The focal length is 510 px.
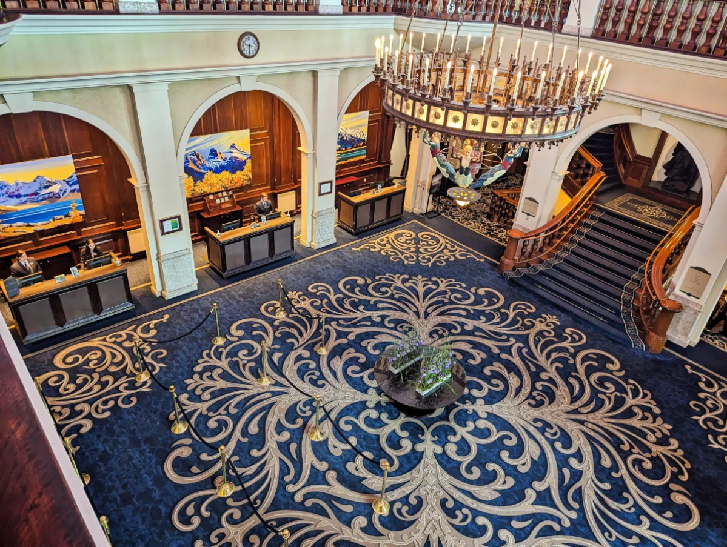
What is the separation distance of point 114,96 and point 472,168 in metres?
6.19

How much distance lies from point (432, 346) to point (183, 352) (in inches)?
166

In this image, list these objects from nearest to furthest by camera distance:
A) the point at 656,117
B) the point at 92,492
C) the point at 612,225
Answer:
1. the point at 92,492
2. the point at 656,117
3. the point at 612,225

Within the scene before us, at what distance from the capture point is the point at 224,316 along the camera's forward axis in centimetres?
970

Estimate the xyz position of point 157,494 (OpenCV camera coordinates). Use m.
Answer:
(-2.59, 2.78, 6.45)

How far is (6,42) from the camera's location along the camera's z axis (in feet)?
22.3

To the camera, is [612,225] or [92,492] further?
[612,225]

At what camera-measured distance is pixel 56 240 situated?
10.1 m

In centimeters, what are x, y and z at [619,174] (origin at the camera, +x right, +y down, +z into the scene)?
(689, -266, 1384)

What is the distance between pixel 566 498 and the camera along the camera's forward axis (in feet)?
22.4

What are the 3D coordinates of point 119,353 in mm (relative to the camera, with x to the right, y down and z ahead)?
(-4109, 1349, 8656)

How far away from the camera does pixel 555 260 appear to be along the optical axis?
37.7ft

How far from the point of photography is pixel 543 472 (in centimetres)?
717

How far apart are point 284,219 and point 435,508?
6.97 m

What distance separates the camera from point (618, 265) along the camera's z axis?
11000mm

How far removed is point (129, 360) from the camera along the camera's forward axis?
8516mm

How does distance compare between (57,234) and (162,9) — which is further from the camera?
(57,234)

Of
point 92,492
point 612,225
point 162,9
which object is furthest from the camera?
point 612,225

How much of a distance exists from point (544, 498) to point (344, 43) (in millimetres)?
8959

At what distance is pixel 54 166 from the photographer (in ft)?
30.9

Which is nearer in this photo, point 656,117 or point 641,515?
point 641,515

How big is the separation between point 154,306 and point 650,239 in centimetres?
1042

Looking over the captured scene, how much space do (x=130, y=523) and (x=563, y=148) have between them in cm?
1017
